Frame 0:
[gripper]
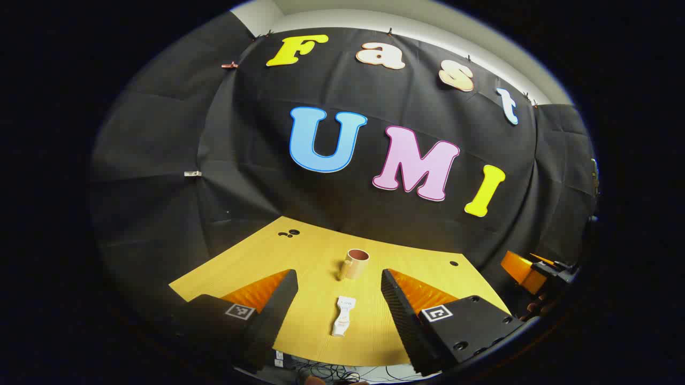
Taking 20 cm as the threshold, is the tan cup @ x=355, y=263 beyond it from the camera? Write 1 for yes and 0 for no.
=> 1
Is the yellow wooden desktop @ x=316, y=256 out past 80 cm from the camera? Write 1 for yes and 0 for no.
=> 0
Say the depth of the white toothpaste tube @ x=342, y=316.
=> about 31.6 cm
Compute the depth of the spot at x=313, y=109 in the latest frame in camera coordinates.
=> about 63.7 cm
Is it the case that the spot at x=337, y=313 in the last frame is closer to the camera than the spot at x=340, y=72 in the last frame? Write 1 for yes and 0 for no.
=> 1
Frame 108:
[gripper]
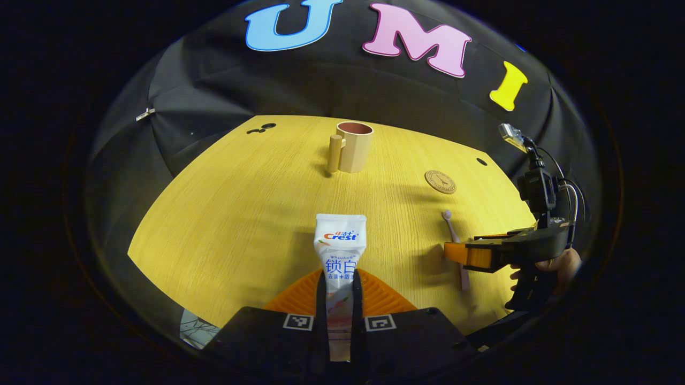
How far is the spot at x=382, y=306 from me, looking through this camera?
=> about 7.9 cm
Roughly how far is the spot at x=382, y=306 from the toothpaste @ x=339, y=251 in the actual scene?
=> about 6.1 cm
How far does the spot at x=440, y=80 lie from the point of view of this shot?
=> about 36.3 cm
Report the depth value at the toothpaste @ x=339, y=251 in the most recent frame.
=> about 12.9 cm
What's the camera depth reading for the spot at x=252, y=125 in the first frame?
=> about 67.6 cm
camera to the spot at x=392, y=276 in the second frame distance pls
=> about 20.2 cm
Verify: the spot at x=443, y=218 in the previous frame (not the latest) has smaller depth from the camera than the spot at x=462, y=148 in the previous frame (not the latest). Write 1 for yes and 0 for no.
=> 0
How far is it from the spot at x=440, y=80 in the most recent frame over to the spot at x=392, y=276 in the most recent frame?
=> about 63.2 cm
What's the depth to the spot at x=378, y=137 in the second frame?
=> about 49.7 cm
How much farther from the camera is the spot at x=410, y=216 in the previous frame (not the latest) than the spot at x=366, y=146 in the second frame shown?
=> 42.6 cm
